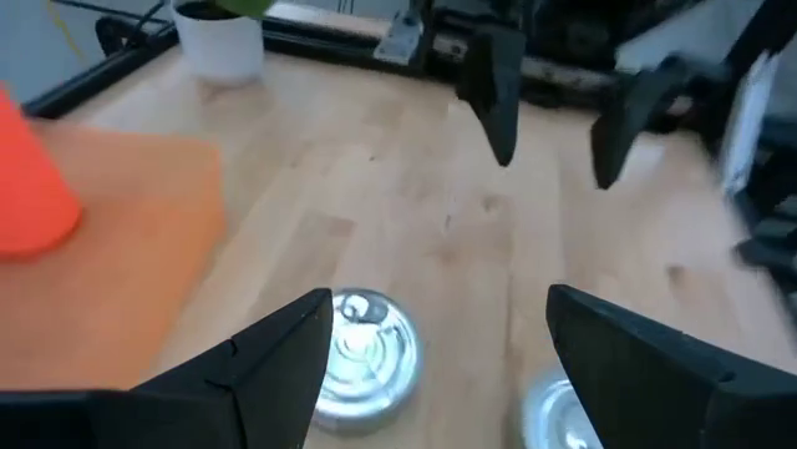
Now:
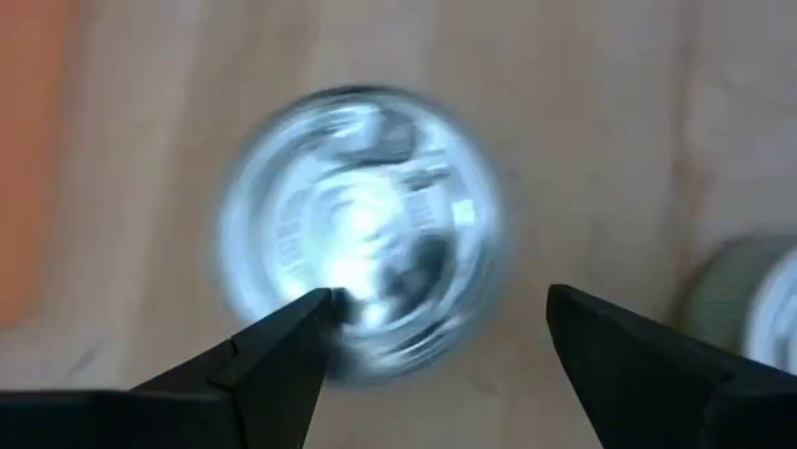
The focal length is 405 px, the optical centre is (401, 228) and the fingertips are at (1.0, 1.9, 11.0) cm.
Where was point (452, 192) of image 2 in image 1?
[398, 337]
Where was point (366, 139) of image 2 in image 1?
[362, 312]
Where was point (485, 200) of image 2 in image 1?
[414, 349]
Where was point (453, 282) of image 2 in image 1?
[398, 381]
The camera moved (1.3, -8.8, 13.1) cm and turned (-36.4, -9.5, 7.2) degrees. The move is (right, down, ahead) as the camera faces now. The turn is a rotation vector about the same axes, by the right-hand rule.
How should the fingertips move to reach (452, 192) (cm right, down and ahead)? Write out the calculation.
Same point in image 1: (398, 337)
Lens distortion: small
Without the rotation = (398, 337) rotated by (36.4, 9.5, -7.2) degrees = (466, 64)
Parallax in y = 64 - 192 = -128 px
Pixels from centre = 64 - 228 = -164 px
Depth = (focal length * move down - pixels from centre * move ahead) / parallax = (405 * (-8.8) - (-164) * 13.1) / (-128) = (-3564 - (-2148.4)) / (-128) = -1415.6 / (-128) = 11.1 cm
Right of the camera = (x - centre x) * depth / focal length = (452 - 401) * 11.1 / 405 = 1.4 cm
Down from the camera = (y - centre y) * depth / focal length = (192 - 228) * 11.1 / 405 = -1.0 cm
From the fingertips = (right, down, depth) - fingertips = (1.4, -1.0, 11.1) - (1.0, 1.9, 11.0) = (0.4, -2.9, 0.1) cm
Between the fingers? no
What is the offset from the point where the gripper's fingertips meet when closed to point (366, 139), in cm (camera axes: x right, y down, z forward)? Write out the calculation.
Same point in image 1: (362, 312)
Lens distortion: small
Without the rotation = (362, 312) rotated by (36.4, 9.5, -7.2) degrees = (425, 42)
Parallax in y = 42 - 139 = -97 px
Pixels from centre = 42 - 228 = -186 px
Depth = (focal length * move down - pixels from centre * move ahead) / parallax = (405 * (-8.8) - (-186) * 13.1) / (-97) = (-3564 - (-2436.6)) / (-97) = -1127.4 / (-97) = 11.6 cm
Right of the camera = (x - centre x) * depth / focal length = (366 - 401) * 11.6 / 405 = -1.0 cm
Down from the camera = (y - centre y) * depth / focal length = (139 - 228) * 11.6 / 405 = -2.5 cm
From the fingertips = (right, down, depth) - fingertips = (-1.0, -2.5, 11.6) - (1.0, 1.9, 11.0) = (-2.0, -4.4, 0.6) cm
Between the fingers? no
